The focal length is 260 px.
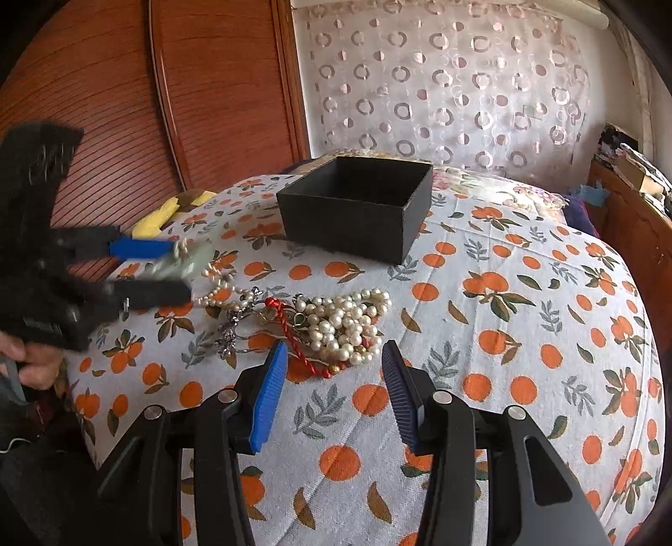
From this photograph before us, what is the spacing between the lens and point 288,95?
108.4 cm

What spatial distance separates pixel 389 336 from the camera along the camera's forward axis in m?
0.17

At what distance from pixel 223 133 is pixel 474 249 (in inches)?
41.05

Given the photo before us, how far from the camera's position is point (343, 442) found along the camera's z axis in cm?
12.1

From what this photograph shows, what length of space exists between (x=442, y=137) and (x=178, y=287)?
212.7 cm

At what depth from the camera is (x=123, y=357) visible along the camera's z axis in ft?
0.57

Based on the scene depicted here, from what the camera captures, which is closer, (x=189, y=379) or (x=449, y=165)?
(x=189, y=379)

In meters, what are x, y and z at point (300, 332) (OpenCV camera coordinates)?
(-0.022, 0.032, 0.166)

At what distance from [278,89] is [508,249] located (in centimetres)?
132.4

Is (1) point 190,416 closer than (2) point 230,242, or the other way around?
(1) point 190,416

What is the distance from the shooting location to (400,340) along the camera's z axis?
0.17 m

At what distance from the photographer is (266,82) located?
0.94 metres

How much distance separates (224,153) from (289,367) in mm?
1042

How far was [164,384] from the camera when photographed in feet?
0.51

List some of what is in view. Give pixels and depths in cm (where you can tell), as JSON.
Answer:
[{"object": "twisted red cord", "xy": [288, 332]}, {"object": "bed", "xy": [524, 336], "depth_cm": 15.0}, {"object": "black open box", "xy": [357, 206], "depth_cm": 20.0}, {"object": "curtain", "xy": [462, 84], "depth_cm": 129.4}, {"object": "reddish wooden panel", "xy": [201, 84], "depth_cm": 66.6}]

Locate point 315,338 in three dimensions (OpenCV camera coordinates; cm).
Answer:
(-1.2, 3.4, 15.7)

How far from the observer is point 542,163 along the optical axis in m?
1.33

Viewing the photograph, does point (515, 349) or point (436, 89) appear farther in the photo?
point (436, 89)
